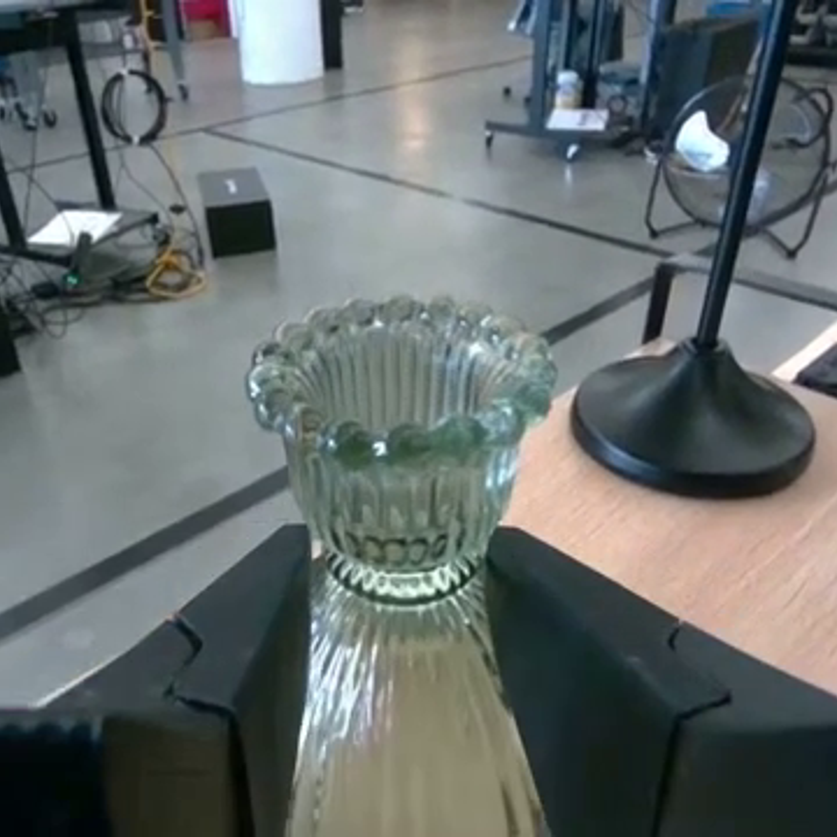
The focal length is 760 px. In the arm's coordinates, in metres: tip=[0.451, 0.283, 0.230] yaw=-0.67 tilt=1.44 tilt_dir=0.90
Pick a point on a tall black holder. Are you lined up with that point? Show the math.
Tall black holder: pixel (689, 426)
Where the gripper would land if lowered straight down: (401, 586)
Gap right in the picture ≈ 0.091 m
Gap up in the picture ≈ 0.101 m
Picture right, in the arm's axes = (cos(yaw), sin(yaw)) = (cos(-0.67), sin(-0.67)) = (0.784, -0.621)
Picture up, in the arm's axes = (-sin(yaw), cos(yaw)) = (0.621, 0.784)
Move = gap right · picture right + gap up · picture up = 0.091 · (0.784, -0.621) + 0.101 · (0.621, 0.784) = (0.134, 0.023) m
New position = tip + move = (0.451, 0.283) + (0.134, 0.023) = (0.585, 0.306) m
Distance to move = √(0.134² + 0.023²) = 0.136 m
Lined up (within 0.02 m)? 0.136 ≥ 0.02, so no
